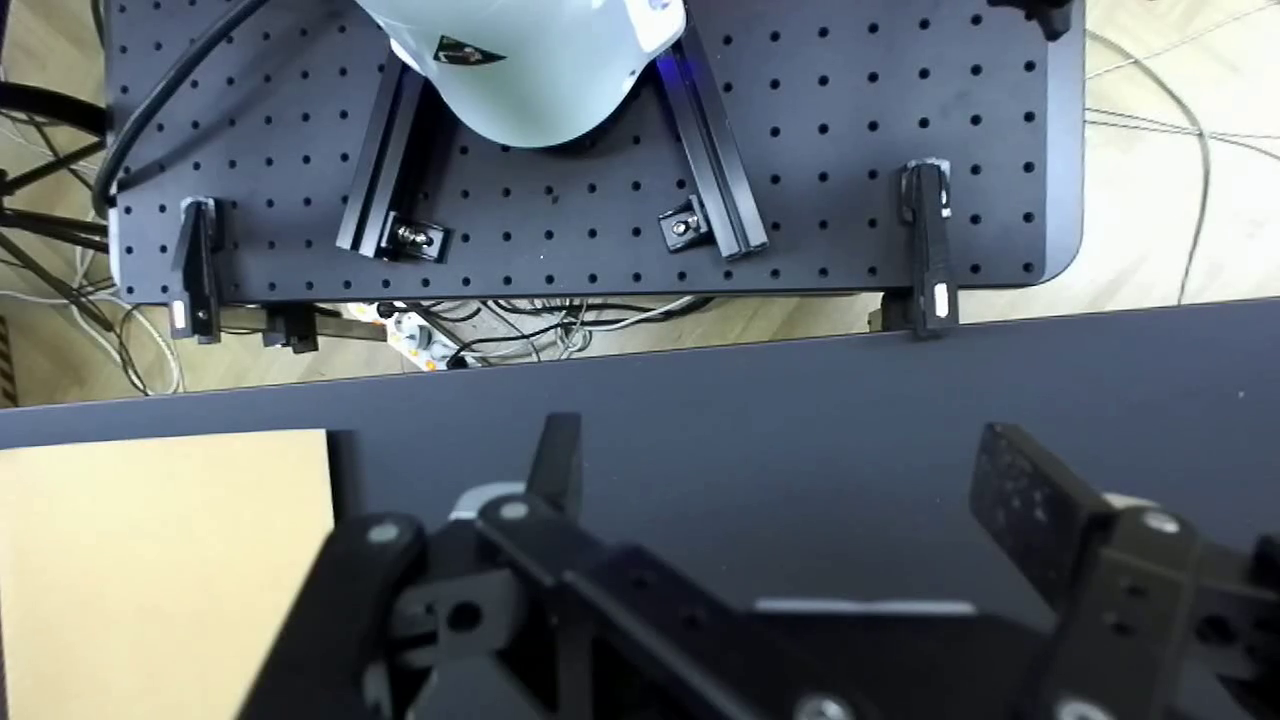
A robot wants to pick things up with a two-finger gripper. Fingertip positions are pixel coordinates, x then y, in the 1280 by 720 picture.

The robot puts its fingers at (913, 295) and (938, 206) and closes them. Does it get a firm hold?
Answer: No

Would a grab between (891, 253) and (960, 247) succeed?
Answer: Yes

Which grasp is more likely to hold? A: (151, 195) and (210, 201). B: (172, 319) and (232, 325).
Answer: B

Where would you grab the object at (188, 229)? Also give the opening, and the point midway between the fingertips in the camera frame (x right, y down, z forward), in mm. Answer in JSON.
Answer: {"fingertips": [[164, 292], [239, 286]], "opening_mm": 62, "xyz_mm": [-326, -55, 540]}

